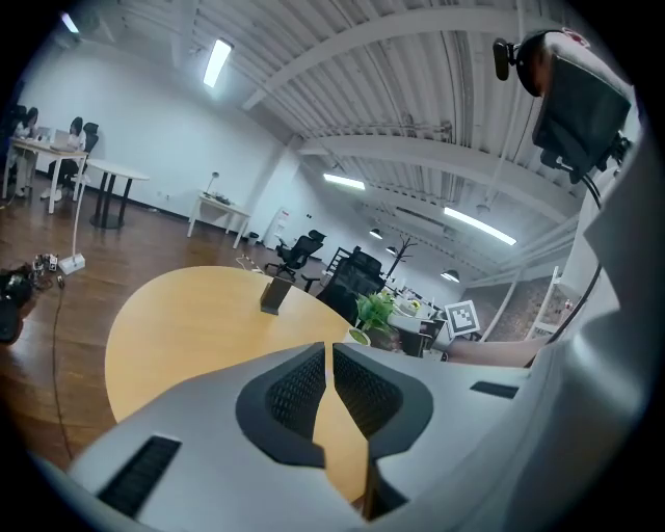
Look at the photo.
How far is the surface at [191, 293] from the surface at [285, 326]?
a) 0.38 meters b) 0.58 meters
a
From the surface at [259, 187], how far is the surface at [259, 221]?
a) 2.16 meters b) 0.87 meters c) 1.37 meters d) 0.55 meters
b
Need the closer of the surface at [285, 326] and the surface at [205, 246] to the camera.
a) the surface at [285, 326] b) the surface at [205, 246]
a
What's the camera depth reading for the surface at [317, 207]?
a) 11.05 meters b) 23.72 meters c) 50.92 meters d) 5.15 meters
d
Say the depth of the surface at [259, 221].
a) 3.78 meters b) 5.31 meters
a
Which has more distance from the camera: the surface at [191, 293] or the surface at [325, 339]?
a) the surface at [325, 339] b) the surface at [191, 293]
a
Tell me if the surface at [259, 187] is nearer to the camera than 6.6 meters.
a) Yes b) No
a
